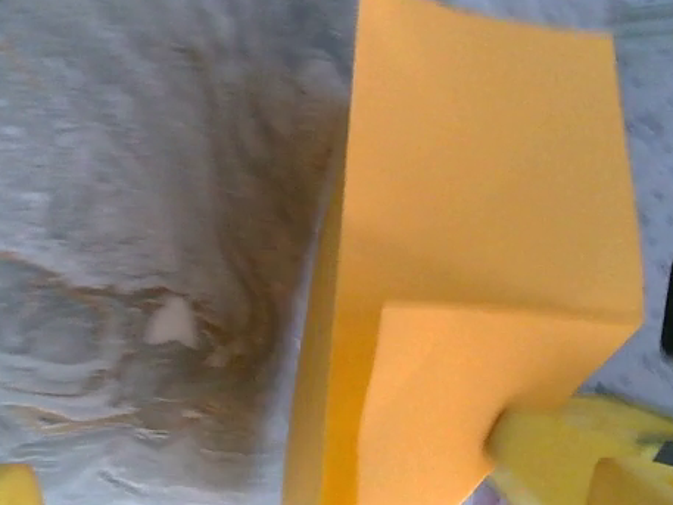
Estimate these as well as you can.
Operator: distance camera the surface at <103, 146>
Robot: 6.7 in.
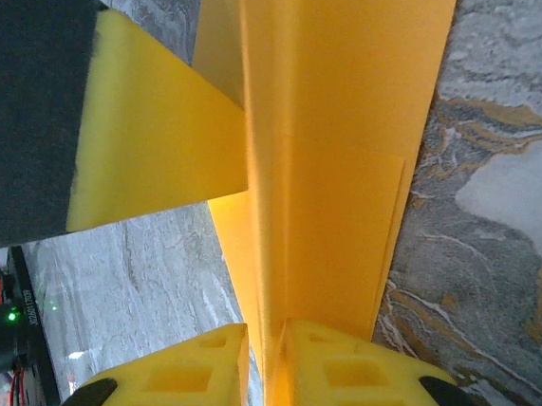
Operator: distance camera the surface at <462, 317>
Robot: 2.8 in.
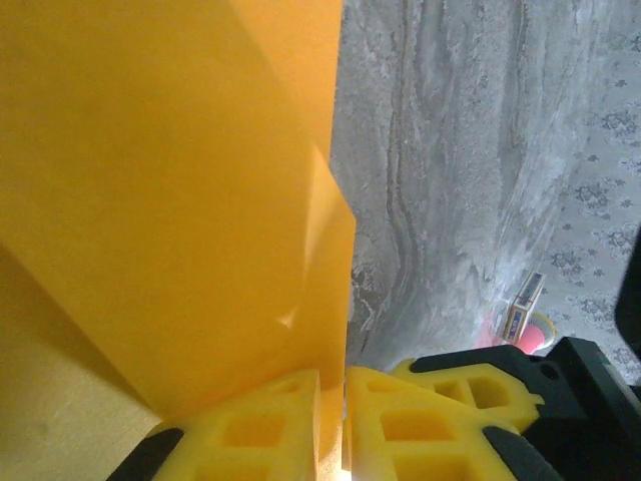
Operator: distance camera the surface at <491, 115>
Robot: 7.0 in.
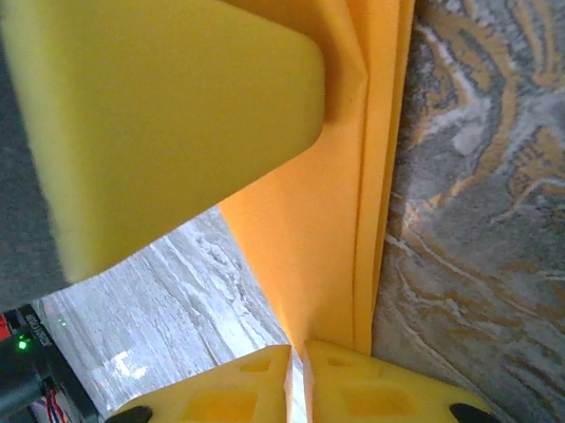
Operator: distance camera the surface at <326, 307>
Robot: 3.2 in.
